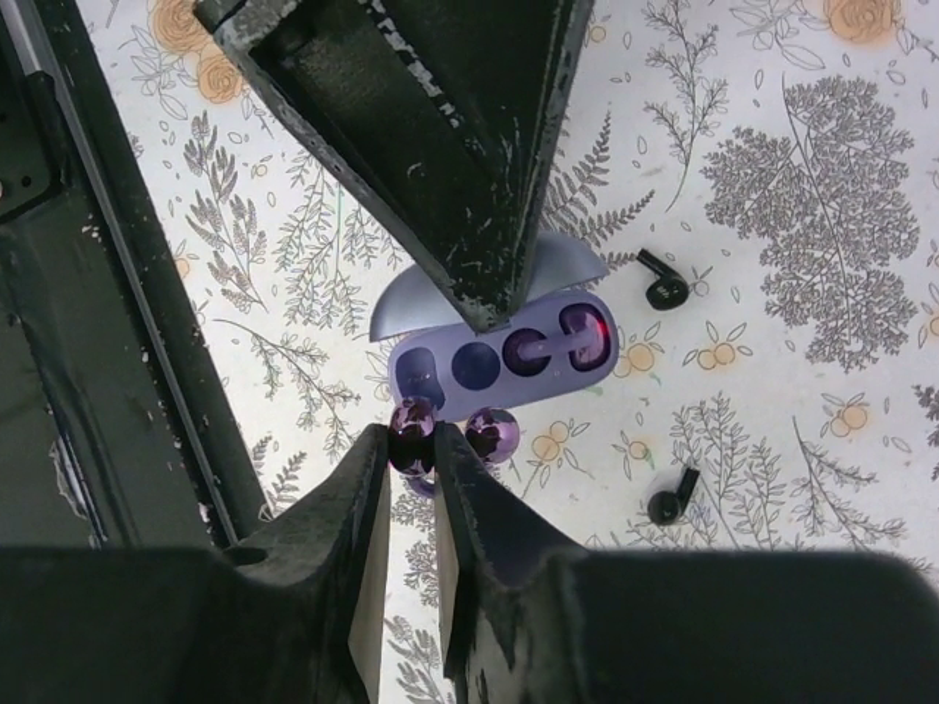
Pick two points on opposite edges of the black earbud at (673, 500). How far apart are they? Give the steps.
Real size: about 2.8 cm
Opposite edges: (650, 520), (696, 481)
Size in the image = sqrt((696 - 650)^2 + (520 - 481)^2) = 60 px
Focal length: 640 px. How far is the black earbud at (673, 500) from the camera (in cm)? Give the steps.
Depth = focal length * real size / size in the image = 640 * 2.8 / 60 = 29.9 cm
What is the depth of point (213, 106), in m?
0.336
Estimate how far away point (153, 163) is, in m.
0.341
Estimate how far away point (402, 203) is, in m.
0.129
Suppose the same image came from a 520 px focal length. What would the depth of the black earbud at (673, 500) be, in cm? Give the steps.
Depth = focal length * real size / size in the image = 520 * 2.8 / 60 = 24.3 cm
